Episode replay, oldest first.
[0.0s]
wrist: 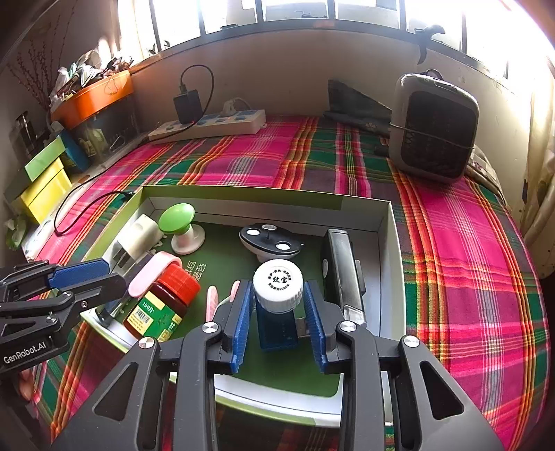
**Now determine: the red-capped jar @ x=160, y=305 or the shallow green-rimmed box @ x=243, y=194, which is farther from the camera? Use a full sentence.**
Of the pair the red-capped jar @ x=160, y=305 and the shallow green-rimmed box @ x=243, y=194, the one farther out is the shallow green-rimmed box.

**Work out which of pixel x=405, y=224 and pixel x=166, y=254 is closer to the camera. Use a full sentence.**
In the depth comparison of pixel x=405, y=224 and pixel x=166, y=254, the closer one is pixel x=166, y=254.

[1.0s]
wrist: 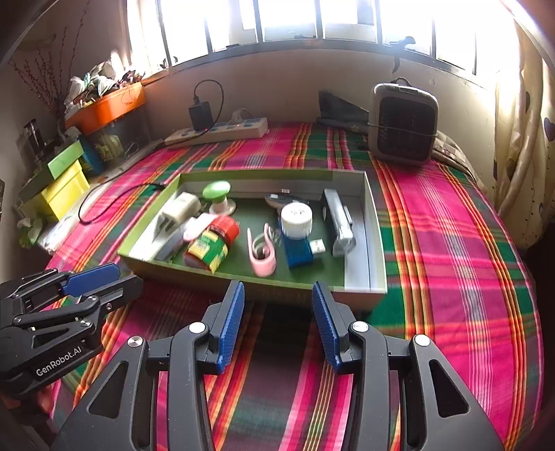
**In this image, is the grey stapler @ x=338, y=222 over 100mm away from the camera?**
yes

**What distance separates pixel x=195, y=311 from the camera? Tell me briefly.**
The estimated depth of pixel x=195, y=311 from the camera is 166mm.

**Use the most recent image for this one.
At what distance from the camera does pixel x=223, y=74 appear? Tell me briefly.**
The picture puts pixel x=223, y=74 at a depth of 421mm.

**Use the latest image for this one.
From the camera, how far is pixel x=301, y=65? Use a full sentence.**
From the look of it, pixel x=301, y=65 is 378mm from the camera.

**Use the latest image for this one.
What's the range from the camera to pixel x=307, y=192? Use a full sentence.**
From the look of it, pixel x=307, y=192 is 250mm from the camera.

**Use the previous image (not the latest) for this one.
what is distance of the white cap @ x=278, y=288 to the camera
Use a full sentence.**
The white cap @ x=278, y=288 has a depth from the camera of 109mm.

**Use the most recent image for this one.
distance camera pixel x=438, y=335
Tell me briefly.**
Looking through the camera, pixel x=438, y=335 is about 121mm away.

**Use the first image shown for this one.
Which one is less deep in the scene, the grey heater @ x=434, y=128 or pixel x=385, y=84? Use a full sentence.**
Looking at the grey heater @ x=434, y=128 and pixel x=385, y=84, what sits nearer the lens is the grey heater @ x=434, y=128.

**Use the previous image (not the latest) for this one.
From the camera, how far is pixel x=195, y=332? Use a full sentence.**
Relative to the camera, pixel x=195, y=332 sits at a depth of 75mm.

